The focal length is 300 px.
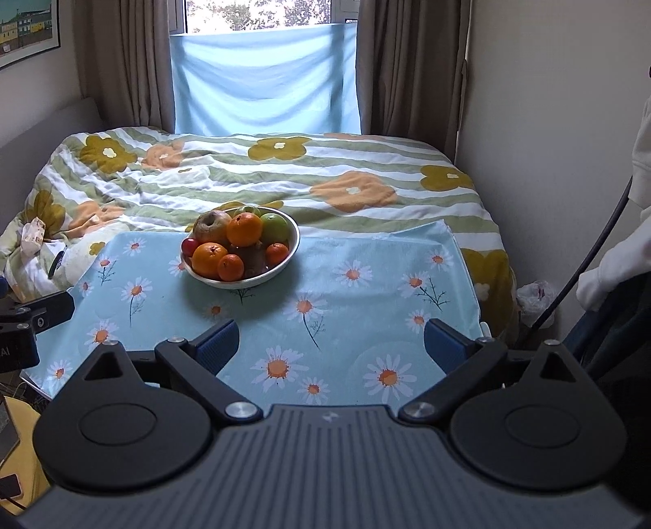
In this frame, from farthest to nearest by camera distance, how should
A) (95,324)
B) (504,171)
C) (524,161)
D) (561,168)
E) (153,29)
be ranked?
(153,29) → (504,171) → (524,161) → (561,168) → (95,324)

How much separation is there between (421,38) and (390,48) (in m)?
0.167

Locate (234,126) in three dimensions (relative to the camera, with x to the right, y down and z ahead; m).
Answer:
(-0.560, -0.739, 1.638)

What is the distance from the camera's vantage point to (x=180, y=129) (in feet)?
5.390

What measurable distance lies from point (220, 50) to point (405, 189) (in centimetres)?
130.0

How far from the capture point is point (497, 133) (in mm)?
1027

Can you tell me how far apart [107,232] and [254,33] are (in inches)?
50.01

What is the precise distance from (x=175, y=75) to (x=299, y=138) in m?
0.950

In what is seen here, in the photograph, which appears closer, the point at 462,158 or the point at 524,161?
the point at 524,161

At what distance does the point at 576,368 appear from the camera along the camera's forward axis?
6.0 cm

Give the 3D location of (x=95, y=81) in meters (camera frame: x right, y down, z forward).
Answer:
(-1.403, -1.014, 1.187)

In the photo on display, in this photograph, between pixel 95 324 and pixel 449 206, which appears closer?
pixel 95 324

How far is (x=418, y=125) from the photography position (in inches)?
58.10

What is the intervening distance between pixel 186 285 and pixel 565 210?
37.75 inches

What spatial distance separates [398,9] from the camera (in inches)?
42.41

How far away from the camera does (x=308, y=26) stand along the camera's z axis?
50.83 inches

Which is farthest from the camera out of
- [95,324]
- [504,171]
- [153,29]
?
[153,29]

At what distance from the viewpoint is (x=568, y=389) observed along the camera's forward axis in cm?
5.1

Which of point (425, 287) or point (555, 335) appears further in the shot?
point (555, 335)

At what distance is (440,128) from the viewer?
1.449 m

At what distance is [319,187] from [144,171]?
2.718 ft

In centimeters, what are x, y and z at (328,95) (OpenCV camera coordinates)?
(-0.3, -87.8, 155.4)

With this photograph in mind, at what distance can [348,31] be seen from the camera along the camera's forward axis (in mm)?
1307
